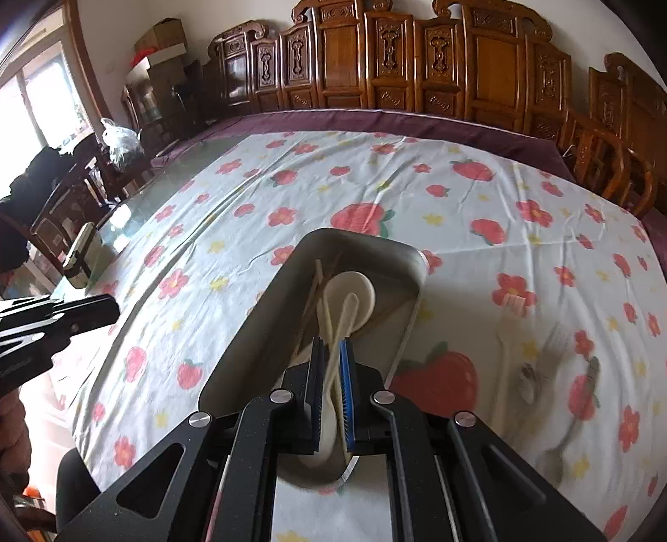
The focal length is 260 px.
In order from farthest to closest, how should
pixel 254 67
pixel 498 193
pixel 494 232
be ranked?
pixel 254 67
pixel 498 193
pixel 494 232

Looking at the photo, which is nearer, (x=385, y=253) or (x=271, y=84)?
(x=385, y=253)

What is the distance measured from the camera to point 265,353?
22.9cm

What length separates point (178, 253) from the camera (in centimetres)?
36.1

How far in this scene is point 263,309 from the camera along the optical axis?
21.5 cm

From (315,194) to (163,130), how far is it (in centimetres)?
155.2

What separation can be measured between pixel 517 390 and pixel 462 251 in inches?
6.65

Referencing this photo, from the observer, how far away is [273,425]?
6.5 centimetres

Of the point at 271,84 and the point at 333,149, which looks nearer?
the point at 333,149

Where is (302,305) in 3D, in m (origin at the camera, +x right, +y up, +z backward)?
(-0.032, -0.035, -0.261)

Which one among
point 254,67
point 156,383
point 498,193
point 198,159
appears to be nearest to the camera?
point 156,383

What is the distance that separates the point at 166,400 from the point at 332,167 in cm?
43.7

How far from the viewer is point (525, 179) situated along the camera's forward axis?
365 mm

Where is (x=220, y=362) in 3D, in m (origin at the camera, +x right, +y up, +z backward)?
(-0.086, -0.069, -0.176)

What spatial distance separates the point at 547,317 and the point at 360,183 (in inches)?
12.78

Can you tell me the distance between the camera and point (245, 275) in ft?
1.004

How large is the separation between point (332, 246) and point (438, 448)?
21.5 cm

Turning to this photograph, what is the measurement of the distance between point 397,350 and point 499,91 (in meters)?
1.133

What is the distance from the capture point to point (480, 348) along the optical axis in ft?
0.674

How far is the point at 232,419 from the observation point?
7.3cm

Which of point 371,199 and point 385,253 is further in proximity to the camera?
point 371,199

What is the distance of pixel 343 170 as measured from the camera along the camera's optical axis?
0.432m

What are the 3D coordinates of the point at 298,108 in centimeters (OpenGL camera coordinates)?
(-18.3, 86.2, -118.3)
